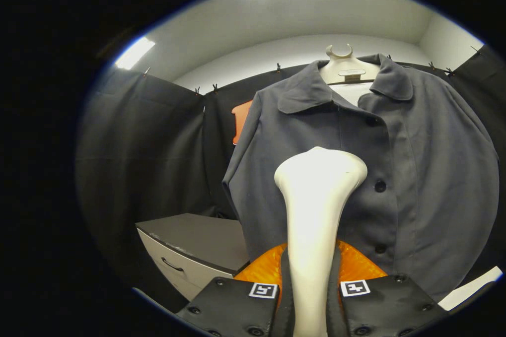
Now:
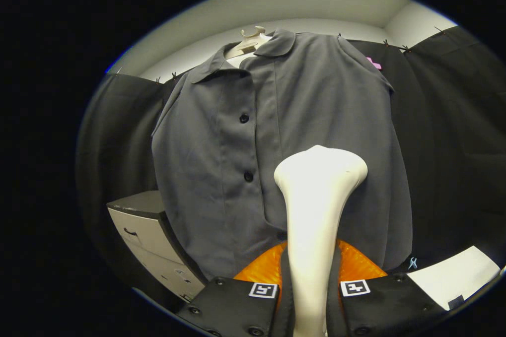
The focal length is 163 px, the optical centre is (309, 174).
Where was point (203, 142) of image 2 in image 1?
hidden
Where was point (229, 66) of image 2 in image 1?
[343, 101]
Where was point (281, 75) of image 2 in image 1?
[414, 130]
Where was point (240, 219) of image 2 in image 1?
hidden
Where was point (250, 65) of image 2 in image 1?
[375, 108]
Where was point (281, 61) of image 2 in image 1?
[407, 109]
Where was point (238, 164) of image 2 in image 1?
[373, 237]
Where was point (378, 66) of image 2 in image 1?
hidden
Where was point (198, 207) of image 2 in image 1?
hidden
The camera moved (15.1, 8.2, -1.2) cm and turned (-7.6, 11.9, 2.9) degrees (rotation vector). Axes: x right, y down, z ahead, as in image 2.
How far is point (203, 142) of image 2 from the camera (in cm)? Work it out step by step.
Match in image 1: hidden, so can't triangulate
Depth ~ 22.5 cm
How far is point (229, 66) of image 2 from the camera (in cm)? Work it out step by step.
Match in image 1: (343, 101)
Lens distortion: too large to triangulate
Depth ~ 21.1 cm
